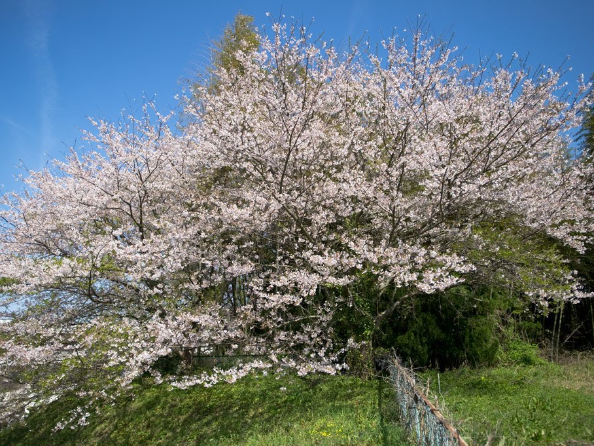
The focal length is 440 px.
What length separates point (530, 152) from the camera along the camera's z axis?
326 inches

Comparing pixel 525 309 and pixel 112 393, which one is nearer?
pixel 112 393

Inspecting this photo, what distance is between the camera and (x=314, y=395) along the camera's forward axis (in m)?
7.83

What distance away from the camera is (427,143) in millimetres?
7922

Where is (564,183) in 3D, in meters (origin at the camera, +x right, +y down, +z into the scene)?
(5.55, -0.83, 9.24)

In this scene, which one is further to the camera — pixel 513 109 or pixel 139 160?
pixel 139 160

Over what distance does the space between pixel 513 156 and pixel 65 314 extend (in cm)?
916

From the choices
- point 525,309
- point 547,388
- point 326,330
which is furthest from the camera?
point 525,309

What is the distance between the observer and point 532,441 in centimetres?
460

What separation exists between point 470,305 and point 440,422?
680 cm

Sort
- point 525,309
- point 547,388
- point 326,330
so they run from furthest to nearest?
point 525,309, point 326,330, point 547,388

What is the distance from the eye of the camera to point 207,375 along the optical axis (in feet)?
27.2

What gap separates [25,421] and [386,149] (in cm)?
975

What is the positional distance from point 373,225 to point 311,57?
3.37 meters

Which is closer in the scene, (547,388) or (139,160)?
(547,388)

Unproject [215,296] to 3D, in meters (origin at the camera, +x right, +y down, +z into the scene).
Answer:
(-1.65, 1.48, 8.81)

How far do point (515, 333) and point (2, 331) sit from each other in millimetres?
11339

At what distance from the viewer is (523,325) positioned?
1099cm

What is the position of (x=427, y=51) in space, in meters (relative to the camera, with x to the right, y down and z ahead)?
(2.20, -2.90, 7.45)

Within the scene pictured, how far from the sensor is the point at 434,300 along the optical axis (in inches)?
380

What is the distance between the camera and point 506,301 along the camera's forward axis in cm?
1037

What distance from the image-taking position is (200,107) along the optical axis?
11455 millimetres

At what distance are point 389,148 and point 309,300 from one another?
341cm
